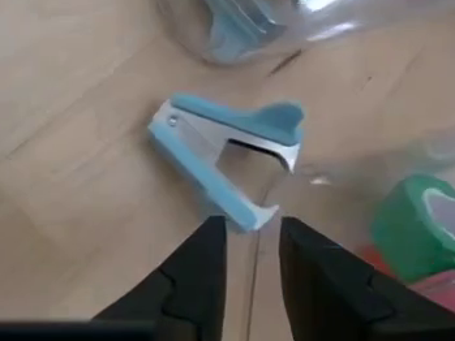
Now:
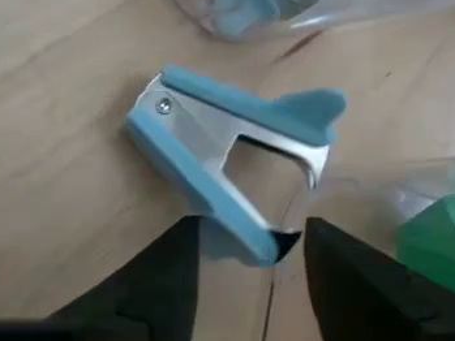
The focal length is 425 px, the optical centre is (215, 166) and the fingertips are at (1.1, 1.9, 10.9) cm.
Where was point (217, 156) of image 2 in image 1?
[212, 155]
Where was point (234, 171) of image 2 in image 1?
[225, 164]
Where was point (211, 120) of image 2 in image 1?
[207, 129]
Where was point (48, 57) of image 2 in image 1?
[95, 92]
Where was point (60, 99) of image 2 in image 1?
[104, 119]
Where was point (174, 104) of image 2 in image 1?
[179, 119]
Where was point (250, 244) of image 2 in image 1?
[238, 218]
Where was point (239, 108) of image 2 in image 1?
[227, 119]
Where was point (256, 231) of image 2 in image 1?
[243, 208]
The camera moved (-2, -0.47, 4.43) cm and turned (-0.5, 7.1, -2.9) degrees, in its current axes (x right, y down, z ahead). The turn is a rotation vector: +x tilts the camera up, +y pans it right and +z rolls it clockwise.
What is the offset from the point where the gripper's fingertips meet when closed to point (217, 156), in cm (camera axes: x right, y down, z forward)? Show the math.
Match in image 1: (212, 155)
Lens distortion: small
Without the rotation = (212, 155) rotated by (0.5, -7.1, 2.9) degrees = (160, 150)
Disparity in x = 160 − 217 = -57 px
Pixels from centre = 160 − 215 = -55 px
Depth = (focal length × move right − pixels from centre × move ahead) ÷ disparity = (425 × (-2) − (-55) × 4.43) ÷ (-57) = (-850 − (-243.65)) ÷ (-57) = -606.35 ÷ (-57) = 10.6 cm
Right of the camera = (x − centre x) × depth ÷ focal length = (217 − 215) × 10.6 ÷ 425 = 0.0 cm
Down from the camera = (y − centre y) × depth ÷ focal length = (156 − 166) × 10.6 ÷ 425 = -0.2 cm
From the fingertips = (right, down, depth) − fingertips = (0.0, -0.2, 10.6) − (1.1, 1.9, 10.9) = (-1.1, -2.1, -0.3) cm
Between the fingers? no
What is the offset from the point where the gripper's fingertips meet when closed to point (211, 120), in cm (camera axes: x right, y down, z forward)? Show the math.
Match in image 1: (207, 129)
Lens distortion: small
Without the rotation = (207, 129) rotated by (0.5, -7.1, 2.9) degrees = (156, 123)
Disparity in x = 156 − 211 = -55 px
Pixels from centre = 156 − 215 = -59 px
Depth = (focal length × move right − pixels from centre × move ahead) ÷ disparity = (425 × (-2) − (-59) × 4.43) ÷ (-55) = (-850 − (-261.37)) ÷ (-55) = -588.63 ÷ (-55) = 10.7 cm
Right of the camera = (x − centre x) × depth ÷ focal length = (211 − 215) × 10.7 ÷ 425 = -0.1 cm
Down from the camera = (y − centre y) × depth ÷ focal length = (120 − 166) × 10.7 ÷ 425 = -1.2 cm
From the fingertips = (right, down, depth) − fingertips = (-0.1, -1.2, 10.7) − (1.1, 1.9, 10.9) = (-1.2, -3.1, -0.2) cm
Between the fingers? no
